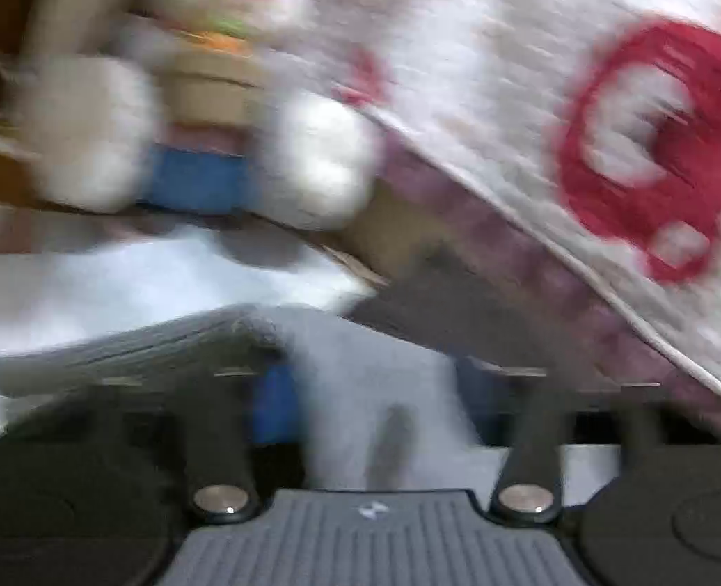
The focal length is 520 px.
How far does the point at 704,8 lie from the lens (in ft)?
1.141

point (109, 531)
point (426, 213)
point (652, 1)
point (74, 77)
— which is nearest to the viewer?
point (109, 531)

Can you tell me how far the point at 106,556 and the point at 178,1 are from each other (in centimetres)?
44.8

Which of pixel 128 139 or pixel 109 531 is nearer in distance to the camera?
pixel 109 531

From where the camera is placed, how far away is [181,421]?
0.084 m

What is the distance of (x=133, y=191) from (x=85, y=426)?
331mm

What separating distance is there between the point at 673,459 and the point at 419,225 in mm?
492

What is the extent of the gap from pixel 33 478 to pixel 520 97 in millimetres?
498

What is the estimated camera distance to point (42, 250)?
360 millimetres

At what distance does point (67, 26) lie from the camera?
0.432 meters

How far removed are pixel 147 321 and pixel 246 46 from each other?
23.4 cm

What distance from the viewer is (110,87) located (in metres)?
0.317

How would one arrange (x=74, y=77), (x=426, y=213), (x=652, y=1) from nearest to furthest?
(x=74, y=77)
(x=652, y=1)
(x=426, y=213)

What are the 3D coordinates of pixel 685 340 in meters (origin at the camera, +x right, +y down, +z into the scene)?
(0.274, 0.047, 0.382)

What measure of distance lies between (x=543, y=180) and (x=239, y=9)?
315 mm

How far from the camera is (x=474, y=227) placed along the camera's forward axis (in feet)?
1.658

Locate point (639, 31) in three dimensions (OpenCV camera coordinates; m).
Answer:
(0.255, -0.232, 0.383)

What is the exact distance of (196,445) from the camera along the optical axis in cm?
7.7

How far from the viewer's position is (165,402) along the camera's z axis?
0.090 meters

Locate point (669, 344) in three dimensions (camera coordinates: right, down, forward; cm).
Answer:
(26.2, 5.0, 38.9)

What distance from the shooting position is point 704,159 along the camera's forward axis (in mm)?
361

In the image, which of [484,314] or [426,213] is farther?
[426,213]
